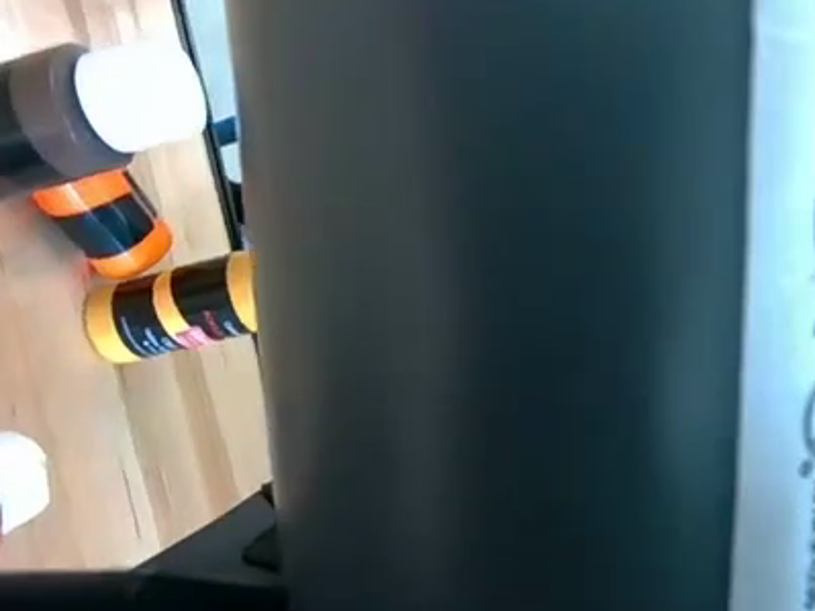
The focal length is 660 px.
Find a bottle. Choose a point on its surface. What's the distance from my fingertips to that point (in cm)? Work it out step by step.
Where the fingertips would meet: at (520, 436), depth ≈ 11.0 cm
Bottle: at (182, 307), depth ≈ 25.7 cm
Ahead = object depth - fingertip depth = 25.7 - 11.0 = 14.7 cm
Right of the fingertips ≈ -11.8 cm
Down from the fingertips ≈ -2.4 cm
Total distance = sqrt(ahead^2 + right^2 + down^2) = sqrt(14.7^2 + (-11.8)^2 + (-2.4)^2) = 19.0 cm
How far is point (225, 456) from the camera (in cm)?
35.6
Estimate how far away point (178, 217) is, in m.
0.37
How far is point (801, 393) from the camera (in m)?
0.05
